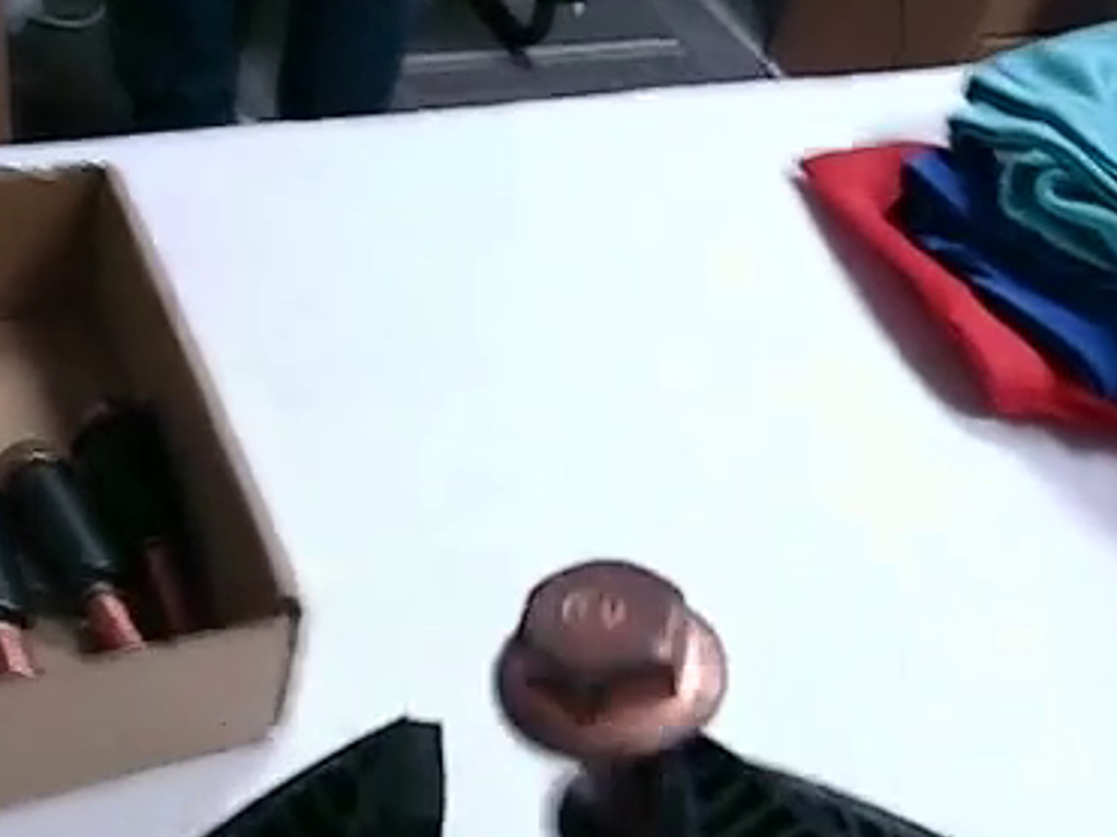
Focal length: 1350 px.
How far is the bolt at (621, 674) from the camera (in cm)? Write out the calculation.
Real size: about 2.1 cm
Opposite edges: (519, 620), (711, 721)
Size in pixels = sqrt((711 - 519)^2 + (721 - 620)^2) = 217 px
Depth = focal length * real size / size in pixels = 1350 * 2.1 / 217 = 13.1 cm
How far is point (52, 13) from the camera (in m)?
1.731
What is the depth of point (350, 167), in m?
0.469
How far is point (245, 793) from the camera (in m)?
0.313
